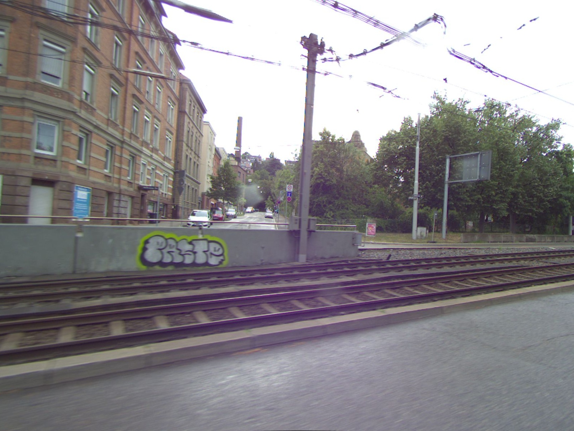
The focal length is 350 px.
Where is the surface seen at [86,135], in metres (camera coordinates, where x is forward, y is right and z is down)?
(21.28, -11.67, -4.50)

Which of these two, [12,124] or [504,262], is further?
[12,124]

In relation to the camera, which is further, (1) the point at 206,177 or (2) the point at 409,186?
(1) the point at 206,177

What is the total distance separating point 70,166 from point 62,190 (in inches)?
60.9

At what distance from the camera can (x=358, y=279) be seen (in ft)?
29.6

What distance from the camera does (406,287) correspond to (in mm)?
8512

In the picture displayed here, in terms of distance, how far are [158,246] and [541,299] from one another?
9.85 metres

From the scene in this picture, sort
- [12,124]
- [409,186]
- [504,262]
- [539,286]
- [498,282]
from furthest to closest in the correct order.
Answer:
[409,186], [12,124], [504,262], [498,282], [539,286]

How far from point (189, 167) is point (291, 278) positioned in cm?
4089

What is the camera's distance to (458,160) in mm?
31517

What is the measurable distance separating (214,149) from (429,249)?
5867 cm

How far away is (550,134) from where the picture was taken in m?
35.3

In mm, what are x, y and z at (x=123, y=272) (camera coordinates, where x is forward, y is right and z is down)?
(9664, -4359, 1451)

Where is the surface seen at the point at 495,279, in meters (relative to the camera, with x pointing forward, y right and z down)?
(9.81, 5.95, 1.75)

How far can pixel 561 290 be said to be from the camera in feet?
24.9

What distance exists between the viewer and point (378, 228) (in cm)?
3464

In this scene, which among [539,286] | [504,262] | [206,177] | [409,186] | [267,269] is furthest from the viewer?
[206,177]

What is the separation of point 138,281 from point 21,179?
12.6 metres

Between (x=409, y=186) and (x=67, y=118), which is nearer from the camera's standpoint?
(x=67, y=118)

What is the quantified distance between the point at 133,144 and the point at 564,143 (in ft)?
162

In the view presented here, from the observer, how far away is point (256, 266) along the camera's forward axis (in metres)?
10.5

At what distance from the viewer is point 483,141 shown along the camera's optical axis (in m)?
34.9

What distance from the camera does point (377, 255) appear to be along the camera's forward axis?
1374 centimetres
